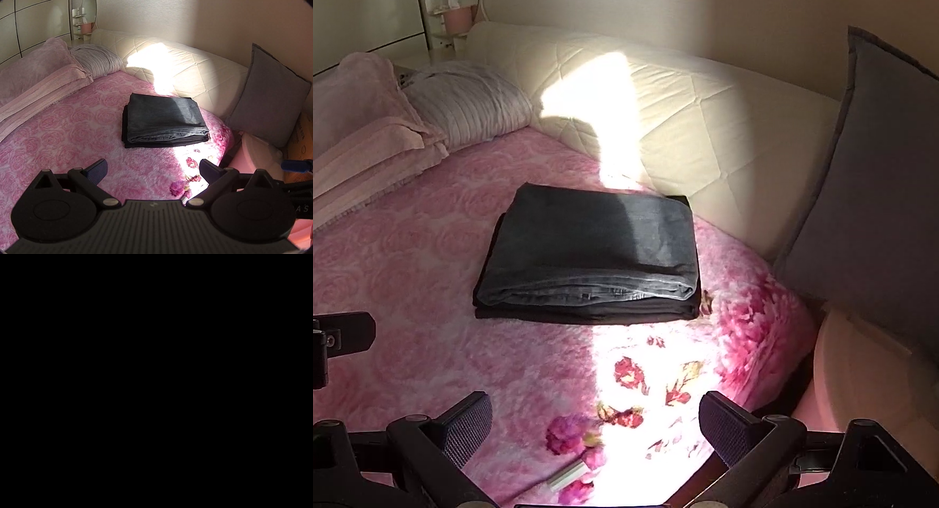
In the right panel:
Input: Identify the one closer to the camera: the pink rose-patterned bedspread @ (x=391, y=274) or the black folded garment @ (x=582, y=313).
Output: the black folded garment
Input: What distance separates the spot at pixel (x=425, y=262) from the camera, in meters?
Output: approx. 0.710 m
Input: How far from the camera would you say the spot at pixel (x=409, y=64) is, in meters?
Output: approx. 1.850 m
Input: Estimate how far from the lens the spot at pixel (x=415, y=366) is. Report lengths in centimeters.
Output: approx. 53.3 cm
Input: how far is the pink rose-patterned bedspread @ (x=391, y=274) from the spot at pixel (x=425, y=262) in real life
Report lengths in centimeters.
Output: approx. 7.9 cm
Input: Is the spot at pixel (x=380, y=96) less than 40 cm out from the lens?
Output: no
